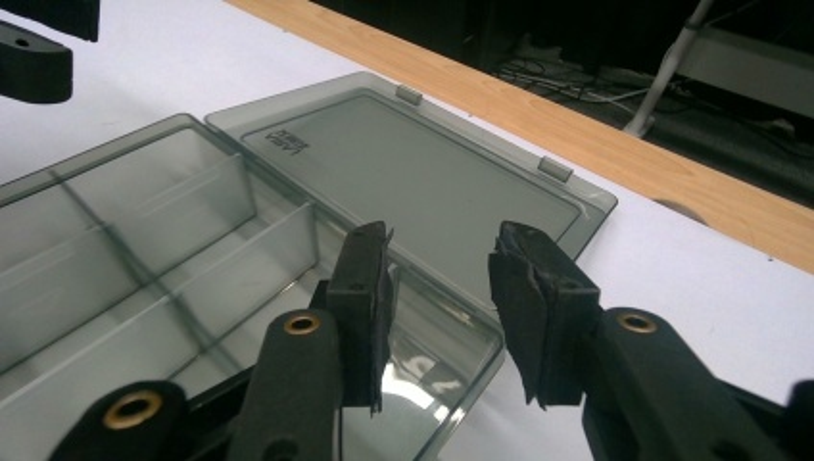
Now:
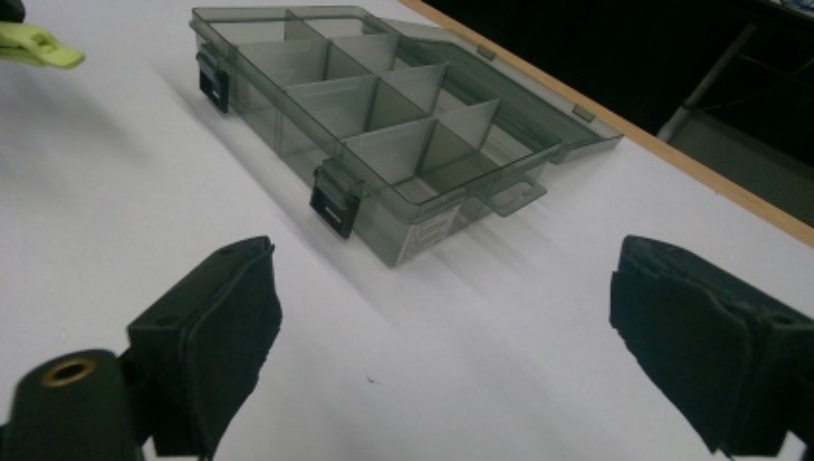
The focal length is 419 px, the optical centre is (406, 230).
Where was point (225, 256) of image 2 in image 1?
on the gripper
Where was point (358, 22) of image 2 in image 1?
[192, 134]
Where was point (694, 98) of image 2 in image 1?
[698, 15]
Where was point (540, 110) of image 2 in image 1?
[493, 177]
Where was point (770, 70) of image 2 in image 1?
out of view
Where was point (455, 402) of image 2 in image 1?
out of view
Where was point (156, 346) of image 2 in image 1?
on the gripper
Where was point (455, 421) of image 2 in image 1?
out of view
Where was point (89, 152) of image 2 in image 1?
out of view
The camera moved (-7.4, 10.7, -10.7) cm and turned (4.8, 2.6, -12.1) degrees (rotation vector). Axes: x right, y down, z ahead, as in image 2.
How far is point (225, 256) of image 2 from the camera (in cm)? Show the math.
Same point in image 1: it moves with the camera, so can't triangulate
Estimated depth ~ 8.3 cm
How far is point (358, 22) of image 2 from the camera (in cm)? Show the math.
Same point in image 1: (192, 134)
Lens distortion: small
With the camera's turn undone = (192, 134) rotated by (-4.8, -2.6, 12.1) degrees = (194, 124)
Shift in x = 194 - 358 = -164 px
Pixels from centre = 194 - 406 = -212 px
Depth = (focal length * move right - pixels from centre * move ahead) / shift = (419 * (-7.4) - (-212) * (-10.7)) / (-164) = (-3100.6 - 2268.4) / (-164) = -5369 / (-164) = 32.7 cm
